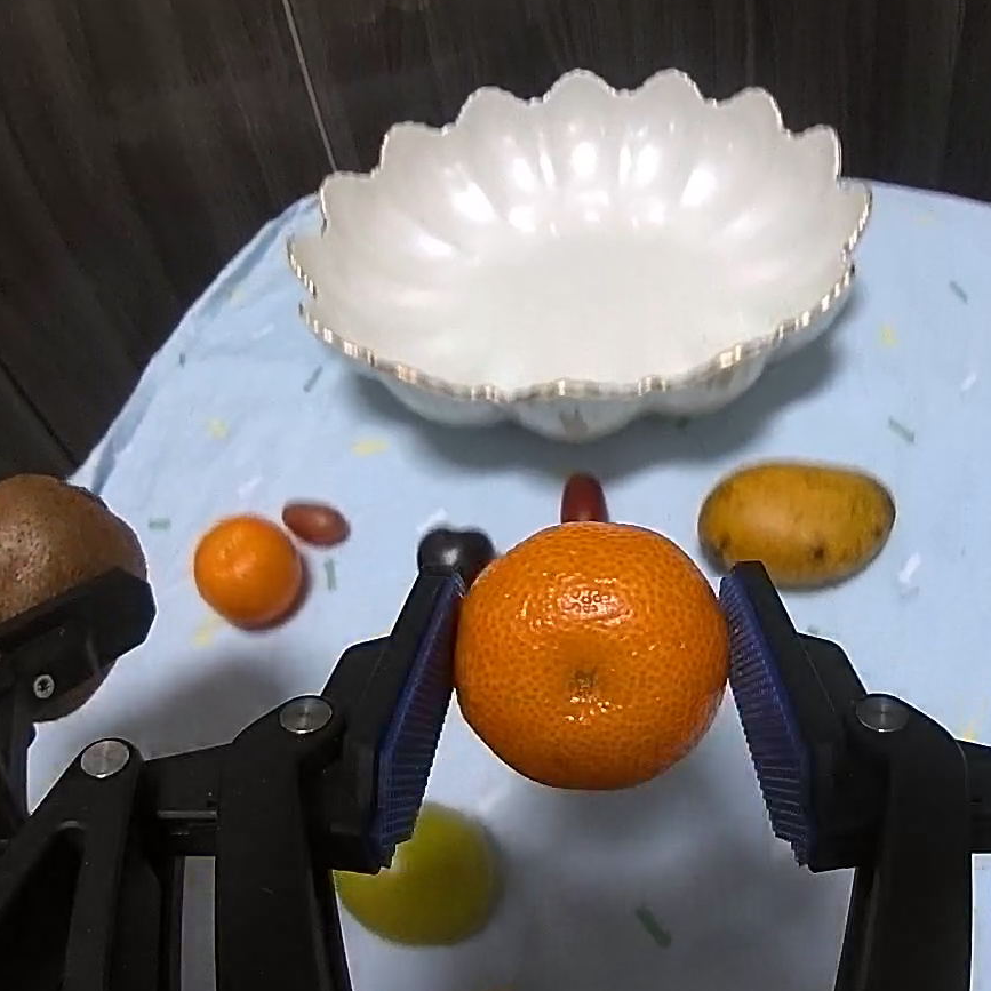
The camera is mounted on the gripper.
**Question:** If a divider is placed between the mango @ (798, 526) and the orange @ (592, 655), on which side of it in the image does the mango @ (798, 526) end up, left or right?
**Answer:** right

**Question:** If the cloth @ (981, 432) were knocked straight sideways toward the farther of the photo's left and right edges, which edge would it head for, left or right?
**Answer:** left

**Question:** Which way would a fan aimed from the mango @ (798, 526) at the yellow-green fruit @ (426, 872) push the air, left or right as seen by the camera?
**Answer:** left

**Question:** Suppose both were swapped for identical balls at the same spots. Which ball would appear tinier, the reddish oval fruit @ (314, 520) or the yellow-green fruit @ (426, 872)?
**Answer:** the reddish oval fruit

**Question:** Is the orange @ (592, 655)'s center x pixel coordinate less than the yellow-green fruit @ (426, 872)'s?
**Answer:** no

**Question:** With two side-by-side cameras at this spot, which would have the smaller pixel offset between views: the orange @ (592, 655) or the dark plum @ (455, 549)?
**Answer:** the dark plum

